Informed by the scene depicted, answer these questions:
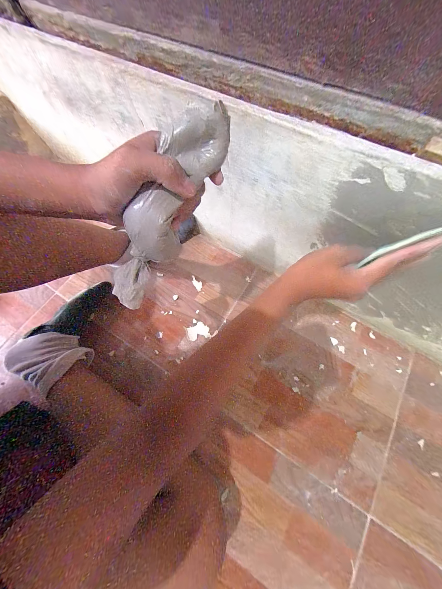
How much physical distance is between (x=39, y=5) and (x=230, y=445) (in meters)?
0.79

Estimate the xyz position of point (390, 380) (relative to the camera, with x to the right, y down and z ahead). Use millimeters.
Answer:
(363, 184, 436)

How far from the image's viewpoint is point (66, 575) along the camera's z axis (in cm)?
26.7

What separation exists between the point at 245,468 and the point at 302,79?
0.58 m

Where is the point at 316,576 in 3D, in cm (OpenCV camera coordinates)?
(15.3, 45.2, 32.7)

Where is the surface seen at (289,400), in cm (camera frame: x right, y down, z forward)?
(14.2, 22.0, 42.3)

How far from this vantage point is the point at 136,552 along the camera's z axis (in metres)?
0.29

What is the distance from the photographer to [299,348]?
0.46 metres

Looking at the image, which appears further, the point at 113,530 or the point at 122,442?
the point at 122,442

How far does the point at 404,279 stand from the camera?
12.89 inches

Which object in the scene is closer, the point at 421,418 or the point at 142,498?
the point at 142,498

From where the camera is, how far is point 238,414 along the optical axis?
419mm

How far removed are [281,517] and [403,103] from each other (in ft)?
1.97

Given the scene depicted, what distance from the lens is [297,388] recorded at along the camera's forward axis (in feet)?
1.42

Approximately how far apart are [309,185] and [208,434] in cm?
46.7

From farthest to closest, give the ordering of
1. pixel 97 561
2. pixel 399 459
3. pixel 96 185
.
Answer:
pixel 399 459 > pixel 97 561 > pixel 96 185

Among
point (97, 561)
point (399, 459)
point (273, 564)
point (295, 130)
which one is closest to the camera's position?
point (295, 130)

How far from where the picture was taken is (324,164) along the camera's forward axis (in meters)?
0.24

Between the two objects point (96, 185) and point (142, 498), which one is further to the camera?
point (142, 498)

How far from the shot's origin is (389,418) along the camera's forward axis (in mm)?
410

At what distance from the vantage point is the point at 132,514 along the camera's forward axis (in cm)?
32.0

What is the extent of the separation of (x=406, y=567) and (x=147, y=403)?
20.04 inches

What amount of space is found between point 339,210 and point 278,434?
1.352ft
